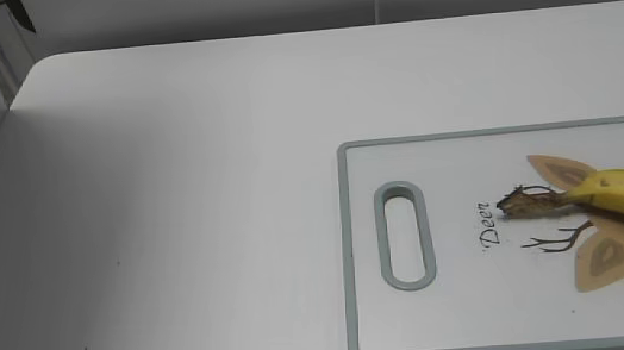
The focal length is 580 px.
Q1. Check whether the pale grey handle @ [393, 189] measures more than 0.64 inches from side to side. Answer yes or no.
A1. Yes.

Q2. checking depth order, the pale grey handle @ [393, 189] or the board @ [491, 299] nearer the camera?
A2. board

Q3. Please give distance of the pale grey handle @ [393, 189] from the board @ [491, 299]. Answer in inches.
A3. 5.1

